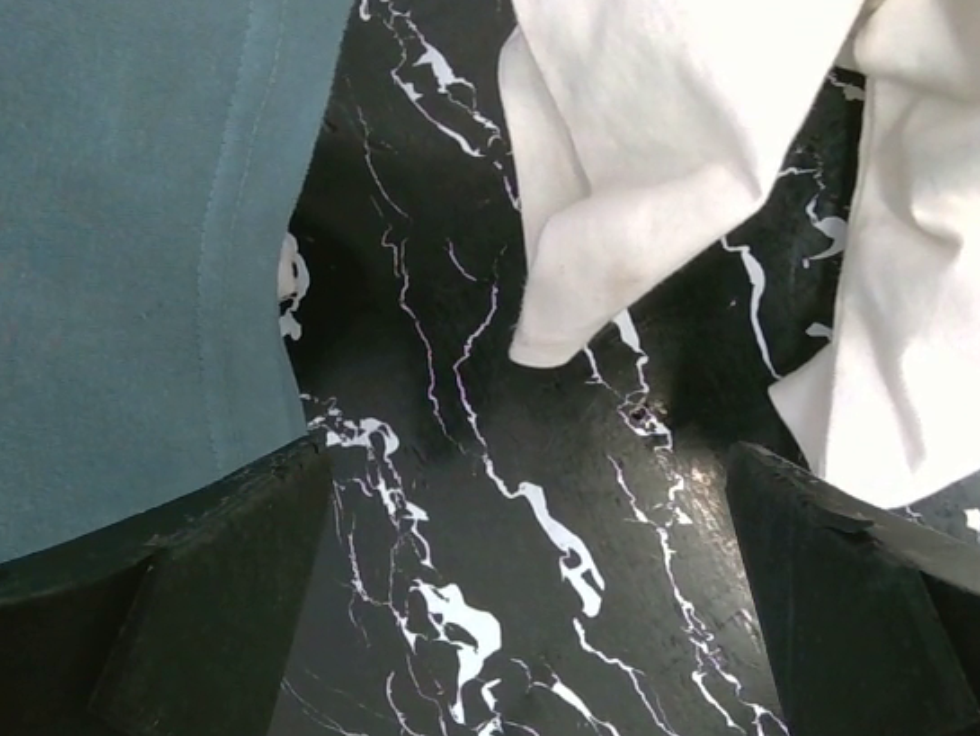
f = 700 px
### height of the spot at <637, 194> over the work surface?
31mm

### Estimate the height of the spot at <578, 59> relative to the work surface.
28mm

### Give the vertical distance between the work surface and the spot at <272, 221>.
89mm

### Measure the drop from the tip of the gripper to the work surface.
87mm

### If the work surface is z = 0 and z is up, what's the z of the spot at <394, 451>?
0mm

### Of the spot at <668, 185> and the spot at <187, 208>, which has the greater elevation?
the spot at <187, 208>

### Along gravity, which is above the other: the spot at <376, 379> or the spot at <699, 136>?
the spot at <699, 136>

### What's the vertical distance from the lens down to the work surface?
223mm

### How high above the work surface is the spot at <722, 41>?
51mm

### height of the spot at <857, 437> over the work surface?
34mm

